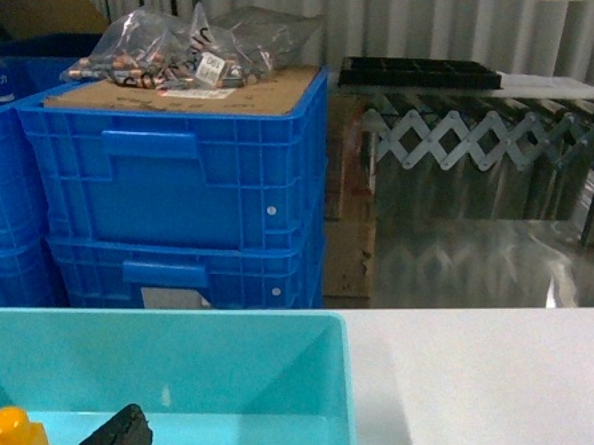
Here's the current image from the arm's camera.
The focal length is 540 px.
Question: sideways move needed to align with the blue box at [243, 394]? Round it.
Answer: Left by 3 inches

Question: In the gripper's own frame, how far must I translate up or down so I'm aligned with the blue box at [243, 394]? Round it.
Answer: Down by 9 inches

